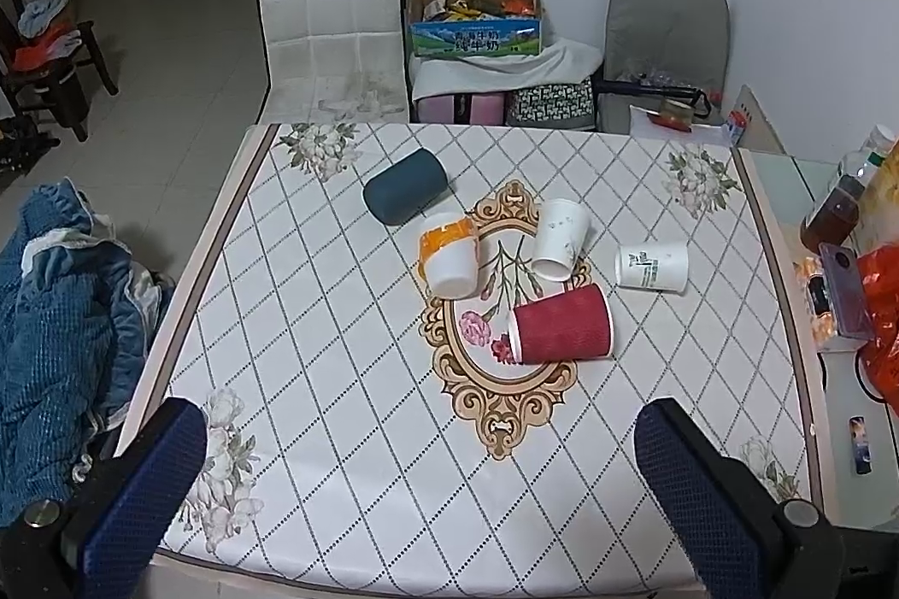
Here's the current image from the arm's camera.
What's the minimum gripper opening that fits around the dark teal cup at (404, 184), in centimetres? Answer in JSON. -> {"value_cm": 8.1}
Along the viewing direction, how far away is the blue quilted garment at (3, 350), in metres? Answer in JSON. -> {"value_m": 0.893}
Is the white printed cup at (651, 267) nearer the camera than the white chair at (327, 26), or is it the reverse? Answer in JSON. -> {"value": "white printed cup"}
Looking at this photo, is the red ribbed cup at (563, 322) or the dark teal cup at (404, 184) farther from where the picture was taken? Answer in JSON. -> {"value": "dark teal cup"}
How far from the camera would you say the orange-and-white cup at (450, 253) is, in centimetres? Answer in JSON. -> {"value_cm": 62.4}
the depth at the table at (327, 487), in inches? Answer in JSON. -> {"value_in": 20.2}
